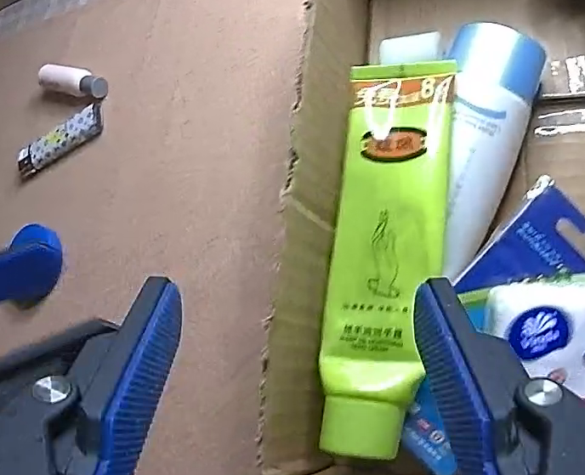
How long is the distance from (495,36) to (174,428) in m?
0.242

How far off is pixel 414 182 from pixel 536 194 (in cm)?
4.7

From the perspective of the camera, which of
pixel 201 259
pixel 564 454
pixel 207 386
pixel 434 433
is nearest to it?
pixel 564 454

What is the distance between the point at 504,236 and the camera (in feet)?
0.598

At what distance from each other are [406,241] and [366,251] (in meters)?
0.015

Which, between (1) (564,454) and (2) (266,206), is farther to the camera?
(2) (266,206)

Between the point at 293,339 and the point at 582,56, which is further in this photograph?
the point at 582,56

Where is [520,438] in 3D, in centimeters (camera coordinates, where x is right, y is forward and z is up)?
(3.5, 7.3, -3.3)

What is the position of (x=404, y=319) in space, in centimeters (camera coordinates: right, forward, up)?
(3.8, 17.8, -2.9)

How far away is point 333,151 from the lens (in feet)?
0.723

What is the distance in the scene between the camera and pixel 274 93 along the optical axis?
0.286m

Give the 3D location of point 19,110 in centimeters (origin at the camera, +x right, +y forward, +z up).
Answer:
(-23.4, 39.6, 10.1)

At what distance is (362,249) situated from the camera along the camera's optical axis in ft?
0.613

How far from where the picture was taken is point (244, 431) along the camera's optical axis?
240mm

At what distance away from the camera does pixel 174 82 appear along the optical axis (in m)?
0.322

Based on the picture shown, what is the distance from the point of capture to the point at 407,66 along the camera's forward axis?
21.0 cm

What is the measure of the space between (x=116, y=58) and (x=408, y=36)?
226mm

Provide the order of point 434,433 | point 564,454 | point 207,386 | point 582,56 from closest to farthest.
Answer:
point 564,454, point 434,433, point 582,56, point 207,386

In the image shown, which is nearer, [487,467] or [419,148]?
[487,467]

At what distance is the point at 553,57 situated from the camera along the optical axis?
21.7 cm

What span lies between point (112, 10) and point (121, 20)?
0.068ft

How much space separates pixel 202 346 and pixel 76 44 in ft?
0.921

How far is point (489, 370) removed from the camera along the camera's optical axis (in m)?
0.086
